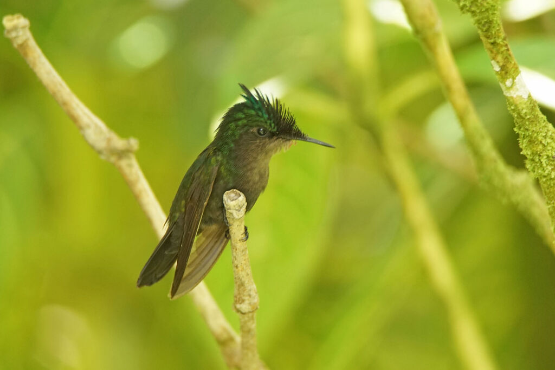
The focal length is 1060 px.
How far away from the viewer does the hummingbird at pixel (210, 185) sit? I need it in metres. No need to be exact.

0.34 m.

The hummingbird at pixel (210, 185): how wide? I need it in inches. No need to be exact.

1 in.

